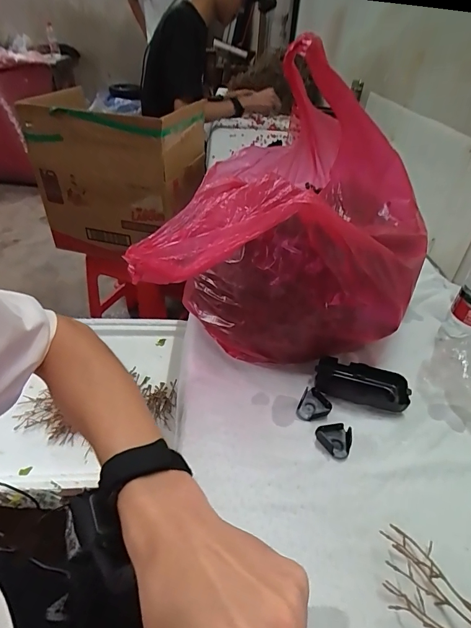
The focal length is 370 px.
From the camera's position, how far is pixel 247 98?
1704 mm

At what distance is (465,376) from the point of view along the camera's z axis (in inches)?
17.78

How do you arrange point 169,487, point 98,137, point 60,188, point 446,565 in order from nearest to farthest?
point 169,487
point 446,565
point 98,137
point 60,188

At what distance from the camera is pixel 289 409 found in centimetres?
45.0

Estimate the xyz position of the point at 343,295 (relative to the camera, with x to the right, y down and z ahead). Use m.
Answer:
(0.128, -0.022, 0.442)

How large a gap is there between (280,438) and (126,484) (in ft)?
0.696

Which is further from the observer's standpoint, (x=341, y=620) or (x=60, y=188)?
(x=60, y=188)

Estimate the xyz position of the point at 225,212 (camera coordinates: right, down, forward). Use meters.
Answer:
(-0.011, -0.107, 0.394)

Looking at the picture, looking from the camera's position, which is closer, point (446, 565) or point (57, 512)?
point (446, 565)

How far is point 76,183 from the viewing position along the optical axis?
1.124m

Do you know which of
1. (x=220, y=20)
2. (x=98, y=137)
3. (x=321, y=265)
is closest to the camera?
(x=321, y=265)

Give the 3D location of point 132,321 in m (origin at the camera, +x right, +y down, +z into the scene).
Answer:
(-0.297, 0.021, 1.084)

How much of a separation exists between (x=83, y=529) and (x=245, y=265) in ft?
1.957

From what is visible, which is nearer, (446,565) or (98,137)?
(446,565)

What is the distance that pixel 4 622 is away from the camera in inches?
14.05

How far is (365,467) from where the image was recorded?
39.4 centimetres

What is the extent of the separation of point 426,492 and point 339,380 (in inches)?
5.95

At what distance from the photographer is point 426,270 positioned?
0.726 m

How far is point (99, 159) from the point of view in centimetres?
107.7

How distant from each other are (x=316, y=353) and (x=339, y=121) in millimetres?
295

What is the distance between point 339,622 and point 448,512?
153 mm

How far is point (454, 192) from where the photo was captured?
0.737m

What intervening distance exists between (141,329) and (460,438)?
0.841 meters
